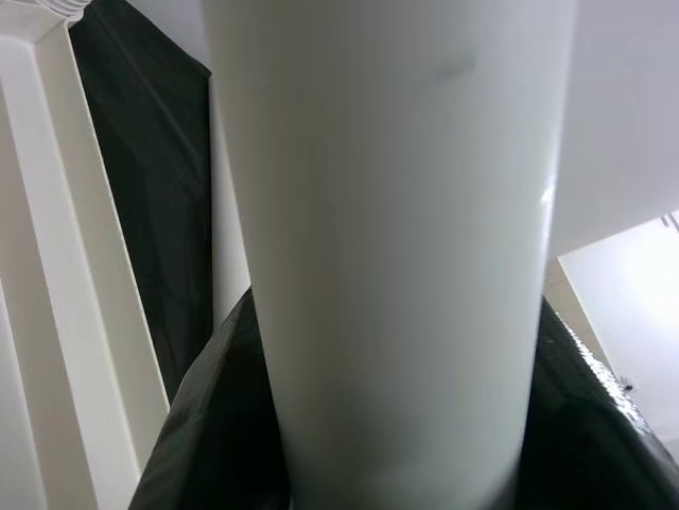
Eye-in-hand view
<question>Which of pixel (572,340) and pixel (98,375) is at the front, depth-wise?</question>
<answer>pixel (572,340)</answer>
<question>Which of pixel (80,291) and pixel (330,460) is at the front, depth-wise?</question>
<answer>pixel (330,460)</answer>
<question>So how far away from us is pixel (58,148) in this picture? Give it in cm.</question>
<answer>24.3 centimetres</answer>
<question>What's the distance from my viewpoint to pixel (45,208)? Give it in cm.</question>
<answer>23.0 centimetres</answer>
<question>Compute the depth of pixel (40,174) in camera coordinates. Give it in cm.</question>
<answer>23.2 centimetres</answer>
